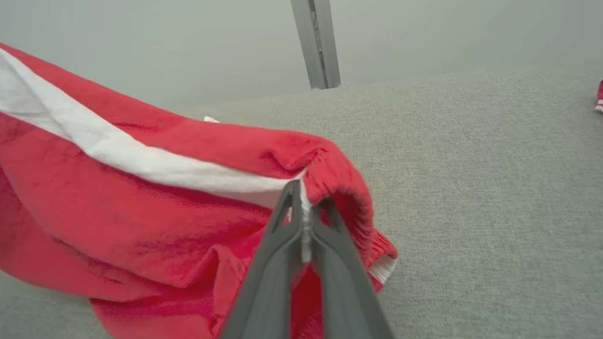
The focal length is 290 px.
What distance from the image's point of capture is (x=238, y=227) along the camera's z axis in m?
0.145

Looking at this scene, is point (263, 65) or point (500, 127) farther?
point (263, 65)

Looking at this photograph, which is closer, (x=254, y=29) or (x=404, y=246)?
(x=404, y=246)

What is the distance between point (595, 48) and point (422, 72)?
1.094ft

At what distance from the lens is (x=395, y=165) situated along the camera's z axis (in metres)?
0.254

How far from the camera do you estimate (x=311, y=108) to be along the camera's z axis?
37.1 centimetres

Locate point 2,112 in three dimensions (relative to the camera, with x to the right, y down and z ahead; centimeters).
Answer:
(-19.2, -3.7, 17.6)

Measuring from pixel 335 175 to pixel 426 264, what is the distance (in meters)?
0.125

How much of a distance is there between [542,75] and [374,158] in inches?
9.01

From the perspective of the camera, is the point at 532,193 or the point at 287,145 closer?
the point at 287,145

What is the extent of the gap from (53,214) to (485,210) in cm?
27.8

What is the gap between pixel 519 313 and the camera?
156 millimetres

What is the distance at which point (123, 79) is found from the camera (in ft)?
2.629

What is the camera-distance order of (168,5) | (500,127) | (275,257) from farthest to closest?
(168,5) > (500,127) > (275,257)

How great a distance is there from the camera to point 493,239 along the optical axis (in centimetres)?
18.8

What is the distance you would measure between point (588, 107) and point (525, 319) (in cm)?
22.6

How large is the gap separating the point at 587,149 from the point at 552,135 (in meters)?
0.026

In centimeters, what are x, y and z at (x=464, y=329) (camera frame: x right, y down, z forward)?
(8.8, 8.6, 15.8)

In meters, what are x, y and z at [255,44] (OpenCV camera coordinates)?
(-0.108, -0.295, 0.682)

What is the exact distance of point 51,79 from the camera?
0.173 m

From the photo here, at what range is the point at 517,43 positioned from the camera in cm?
59.1

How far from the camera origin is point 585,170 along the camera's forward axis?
0.688ft

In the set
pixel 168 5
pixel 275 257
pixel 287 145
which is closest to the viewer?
pixel 275 257
